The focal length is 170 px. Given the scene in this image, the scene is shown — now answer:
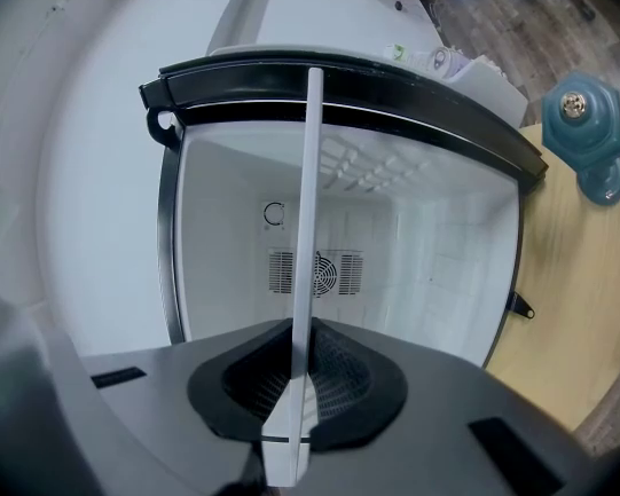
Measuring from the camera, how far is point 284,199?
12.92 inches

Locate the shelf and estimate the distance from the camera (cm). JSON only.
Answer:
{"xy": [311, 176], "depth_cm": 8.6}

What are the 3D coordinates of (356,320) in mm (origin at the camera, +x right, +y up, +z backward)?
(109, -168, -385)

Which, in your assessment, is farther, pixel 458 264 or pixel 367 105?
pixel 458 264

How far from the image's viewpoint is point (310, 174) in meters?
0.09

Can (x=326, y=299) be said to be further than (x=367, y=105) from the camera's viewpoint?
Yes

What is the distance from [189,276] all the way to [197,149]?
11.9cm

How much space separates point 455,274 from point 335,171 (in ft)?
1.00

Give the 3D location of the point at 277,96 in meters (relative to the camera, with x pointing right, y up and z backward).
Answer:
(-0.022, 0.108, -0.098)

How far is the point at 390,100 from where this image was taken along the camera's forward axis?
9.8 cm

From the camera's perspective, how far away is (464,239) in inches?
10.62

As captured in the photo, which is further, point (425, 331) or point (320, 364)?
point (425, 331)

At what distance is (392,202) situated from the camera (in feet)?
1.15

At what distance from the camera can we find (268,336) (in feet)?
0.27

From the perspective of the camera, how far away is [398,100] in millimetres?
97

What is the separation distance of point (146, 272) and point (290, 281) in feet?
1.93

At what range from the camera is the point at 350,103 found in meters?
0.10

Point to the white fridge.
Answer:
(235, 235)

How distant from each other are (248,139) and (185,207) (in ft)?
0.28
